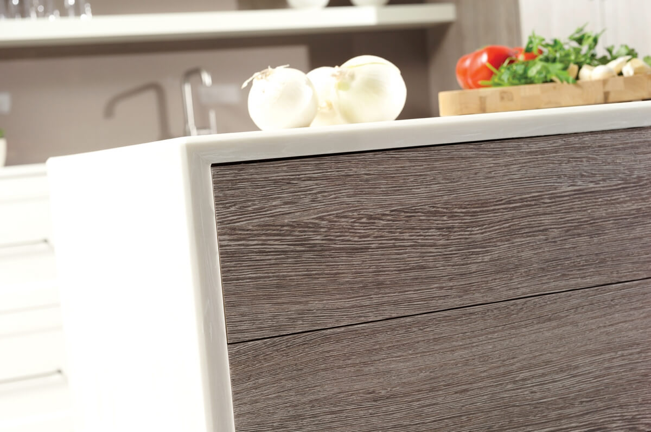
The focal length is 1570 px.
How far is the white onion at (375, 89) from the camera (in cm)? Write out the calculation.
Edge pixels: (335, 89), (406, 89)
Real size ≈ 8.7 cm
Size in the image = 406 - 335 = 71 px
Depth = focal length * real size / size in the image = 1570 * 8.7 / 71 = 192.4 cm
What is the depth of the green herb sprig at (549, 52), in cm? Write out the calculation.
Edge pixels: (480, 81), (636, 57)
Real size ≈ 21.3 cm
Size in the image = sqrt((636 - 480)^2 + (81 - 57)^2) = 158 px
Depth = focal length * real size / size in the image = 1570 * 21.3 / 158 = 211.7 cm
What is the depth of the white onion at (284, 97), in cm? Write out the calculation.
Edge pixels: (247, 98), (317, 99)
Real size ≈ 8.4 cm
Size in the image = sqrt((317 - 247)^2 + (99 - 98)^2) = 70 px
Depth = focal length * real size / size in the image = 1570 * 8.4 / 70 = 188.4 cm
